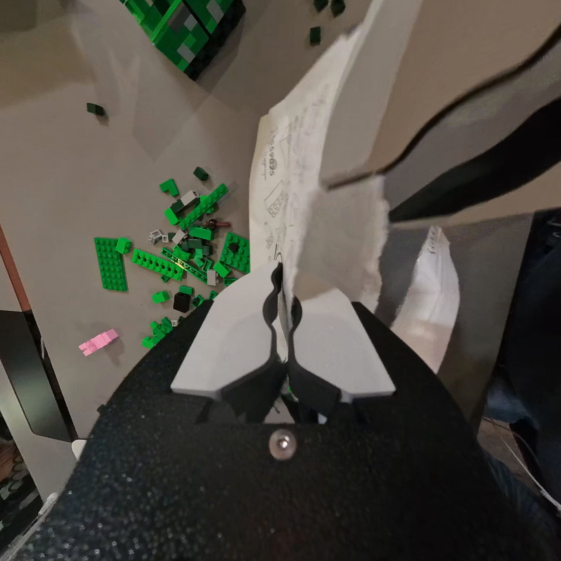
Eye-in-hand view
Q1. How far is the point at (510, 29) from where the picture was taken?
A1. ~3.3 cm

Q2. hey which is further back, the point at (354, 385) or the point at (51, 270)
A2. the point at (51, 270)

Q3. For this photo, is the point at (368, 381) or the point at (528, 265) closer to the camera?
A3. the point at (368, 381)

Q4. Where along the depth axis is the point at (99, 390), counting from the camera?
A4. ~36.4 cm

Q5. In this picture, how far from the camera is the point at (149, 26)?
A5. ~16.2 cm

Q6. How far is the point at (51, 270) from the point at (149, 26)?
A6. ~30.8 cm

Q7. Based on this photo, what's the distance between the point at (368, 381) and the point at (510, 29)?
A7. ~7.2 cm

